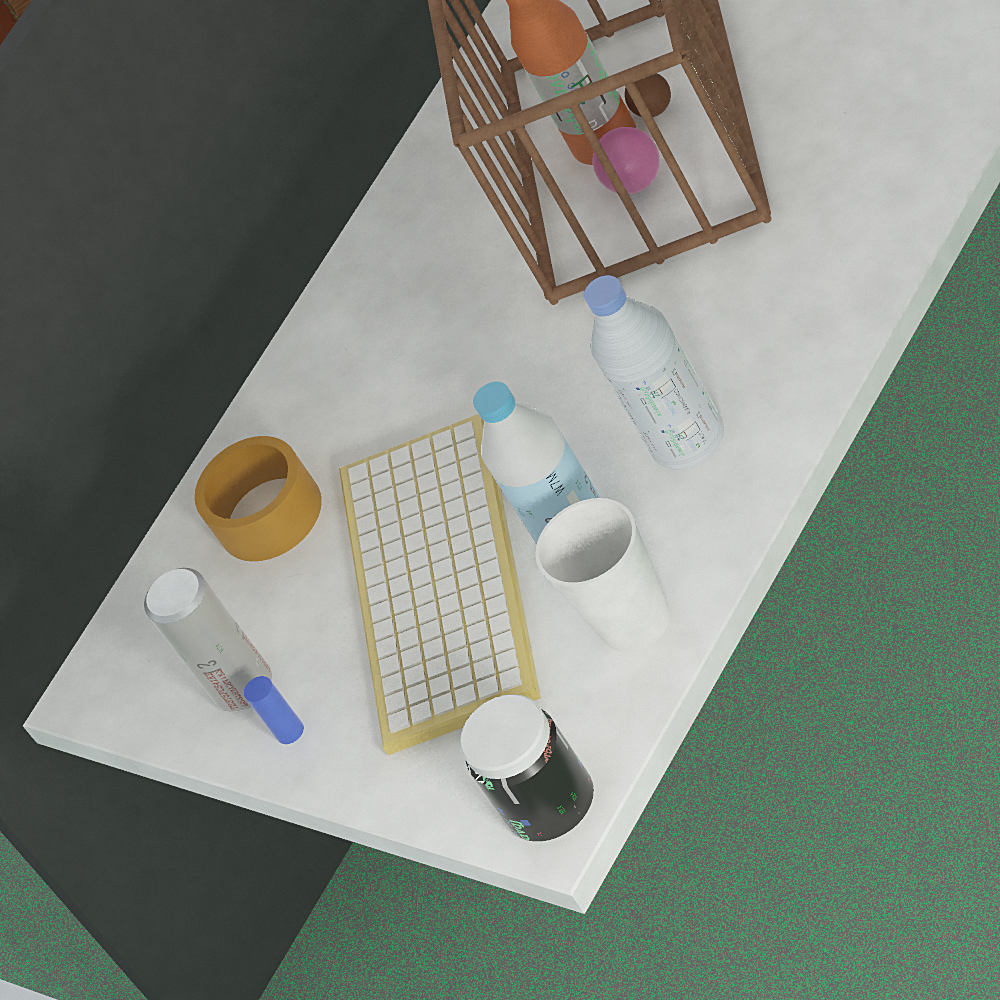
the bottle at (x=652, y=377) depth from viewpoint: 11 ft.
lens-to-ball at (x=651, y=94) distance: 12 ft.
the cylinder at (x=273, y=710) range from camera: 11 ft.
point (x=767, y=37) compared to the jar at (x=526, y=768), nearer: The jar at (x=526, y=768).
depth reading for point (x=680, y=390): 11 ft.
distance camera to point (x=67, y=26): 12 ft.
